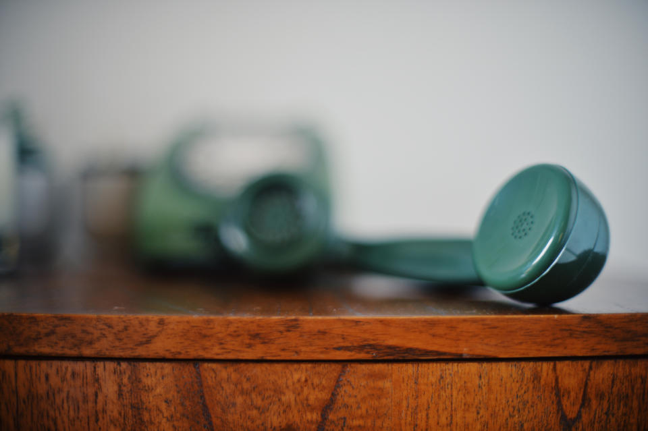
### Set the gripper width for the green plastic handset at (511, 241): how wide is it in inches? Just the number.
2.1

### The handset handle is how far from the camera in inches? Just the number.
10.0

